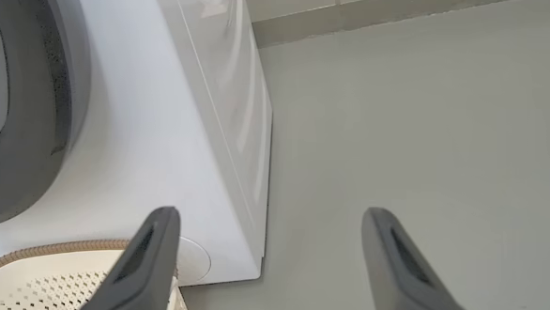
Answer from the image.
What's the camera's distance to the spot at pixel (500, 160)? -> About 69.6 centimeters
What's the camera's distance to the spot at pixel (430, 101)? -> About 84.3 centimeters
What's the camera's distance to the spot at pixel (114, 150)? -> About 46.9 centimeters
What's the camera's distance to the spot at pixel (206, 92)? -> About 46.8 centimeters
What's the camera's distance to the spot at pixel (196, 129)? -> About 44.9 centimeters
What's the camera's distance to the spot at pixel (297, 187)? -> About 74.9 centimeters
